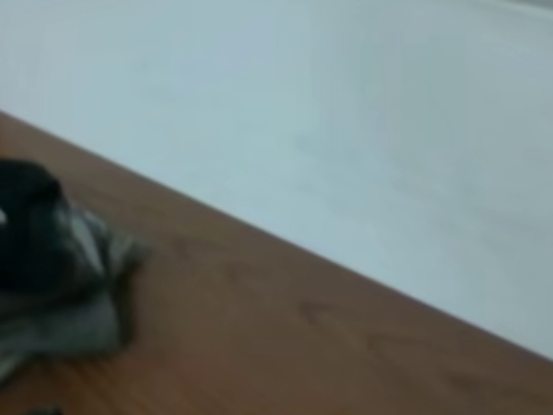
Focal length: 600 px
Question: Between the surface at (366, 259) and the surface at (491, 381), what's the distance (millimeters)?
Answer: about 222 millimetres

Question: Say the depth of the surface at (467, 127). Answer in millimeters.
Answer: about 621 millimetres

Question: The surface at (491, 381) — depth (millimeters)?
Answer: about 607 millimetres

